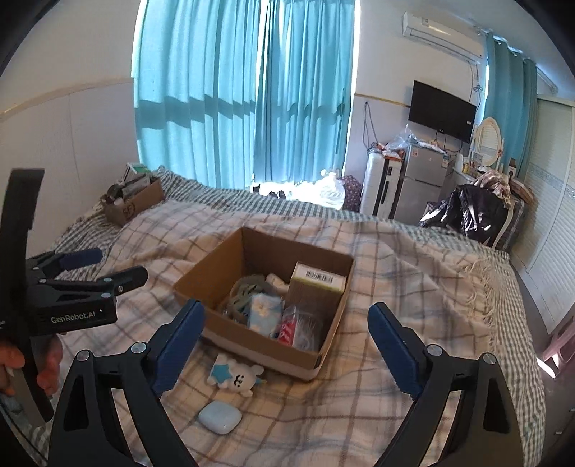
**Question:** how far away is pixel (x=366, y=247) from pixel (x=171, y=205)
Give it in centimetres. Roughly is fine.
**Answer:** about 56 centimetres

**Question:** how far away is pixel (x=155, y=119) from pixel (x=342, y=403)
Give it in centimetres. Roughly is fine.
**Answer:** about 129 centimetres

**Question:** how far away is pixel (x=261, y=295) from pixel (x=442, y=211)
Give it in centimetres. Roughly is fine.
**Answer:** about 129 centimetres

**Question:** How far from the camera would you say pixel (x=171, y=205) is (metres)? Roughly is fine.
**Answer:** about 0.60 metres

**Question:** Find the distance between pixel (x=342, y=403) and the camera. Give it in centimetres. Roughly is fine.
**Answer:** about 21 centimetres

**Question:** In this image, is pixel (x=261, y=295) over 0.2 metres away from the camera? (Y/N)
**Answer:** Y

